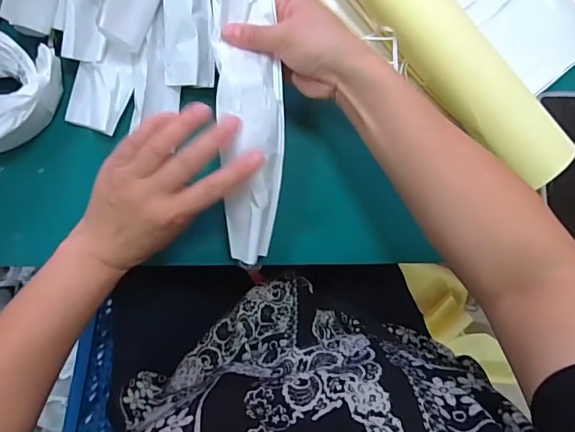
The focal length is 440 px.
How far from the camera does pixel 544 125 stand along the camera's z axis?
1.290ft

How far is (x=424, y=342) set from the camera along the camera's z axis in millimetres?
492

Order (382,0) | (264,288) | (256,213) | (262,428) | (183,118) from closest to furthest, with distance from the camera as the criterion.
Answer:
1. (262,428)
2. (183,118)
3. (256,213)
4. (382,0)
5. (264,288)

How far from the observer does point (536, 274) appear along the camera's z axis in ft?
0.915

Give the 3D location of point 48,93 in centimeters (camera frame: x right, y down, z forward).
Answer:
(-20.2, -10.3, 36.5)

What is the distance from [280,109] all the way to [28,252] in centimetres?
25.3

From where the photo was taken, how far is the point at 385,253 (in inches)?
16.64

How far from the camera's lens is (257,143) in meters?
0.349

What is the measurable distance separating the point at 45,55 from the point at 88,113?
0.185 feet

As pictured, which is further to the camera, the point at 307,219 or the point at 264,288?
the point at 264,288

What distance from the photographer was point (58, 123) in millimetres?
390

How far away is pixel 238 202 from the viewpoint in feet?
1.186

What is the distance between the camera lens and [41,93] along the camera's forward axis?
0.355 m

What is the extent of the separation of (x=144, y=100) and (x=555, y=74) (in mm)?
421

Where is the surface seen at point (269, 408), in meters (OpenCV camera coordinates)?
(-0.011, 0.114, 0.272)

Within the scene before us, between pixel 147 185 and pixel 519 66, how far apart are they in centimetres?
40.5

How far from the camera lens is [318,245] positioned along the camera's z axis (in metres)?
0.418

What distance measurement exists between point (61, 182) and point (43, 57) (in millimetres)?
106

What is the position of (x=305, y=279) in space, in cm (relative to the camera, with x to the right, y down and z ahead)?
(2.0, 7.1, 50.3)

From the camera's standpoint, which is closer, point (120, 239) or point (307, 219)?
point (120, 239)

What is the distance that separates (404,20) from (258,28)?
0.147 meters

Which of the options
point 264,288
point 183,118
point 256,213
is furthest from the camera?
point 264,288

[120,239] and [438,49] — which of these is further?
[438,49]
